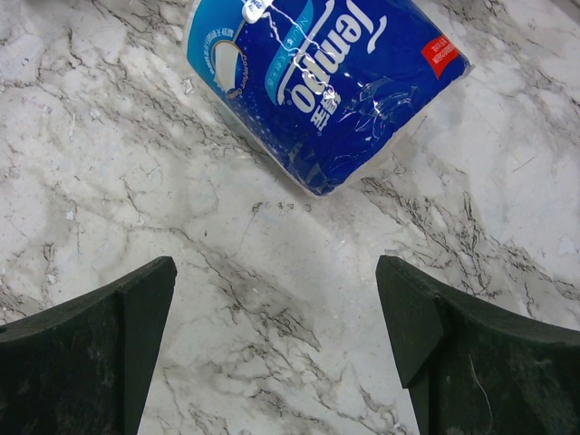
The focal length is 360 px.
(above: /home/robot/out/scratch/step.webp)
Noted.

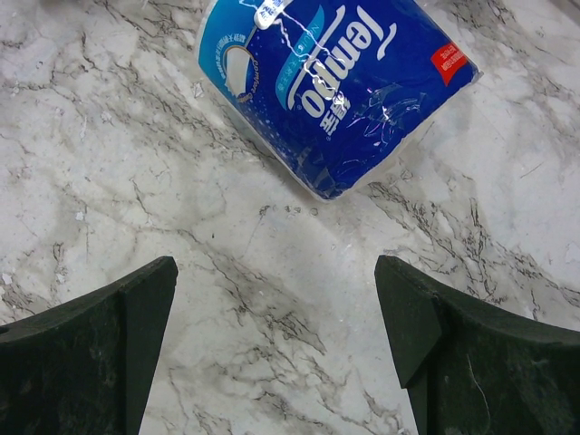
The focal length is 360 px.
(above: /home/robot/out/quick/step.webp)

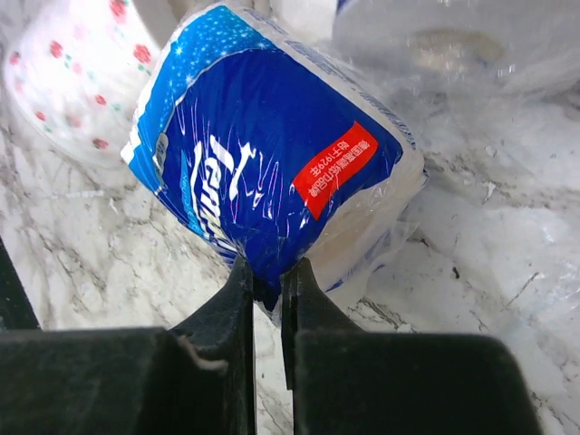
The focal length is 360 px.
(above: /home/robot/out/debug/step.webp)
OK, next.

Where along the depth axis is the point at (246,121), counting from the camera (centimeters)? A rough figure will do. I'd estimate 12 cm.
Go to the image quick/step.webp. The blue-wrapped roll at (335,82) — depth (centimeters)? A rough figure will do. 16 cm, roughly.
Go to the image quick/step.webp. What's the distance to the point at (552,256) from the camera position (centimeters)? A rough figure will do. Depth: 26 cm.
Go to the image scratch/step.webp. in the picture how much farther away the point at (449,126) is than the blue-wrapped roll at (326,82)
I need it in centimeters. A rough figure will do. The point at (449,126) sits 10 cm further back.
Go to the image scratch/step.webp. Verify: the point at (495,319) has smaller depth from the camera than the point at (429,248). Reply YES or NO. YES
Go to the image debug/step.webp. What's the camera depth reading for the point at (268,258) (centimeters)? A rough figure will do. 12 cm.
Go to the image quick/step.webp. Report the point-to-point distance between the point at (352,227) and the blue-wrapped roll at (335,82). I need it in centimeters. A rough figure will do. Estimated: 12 cm.
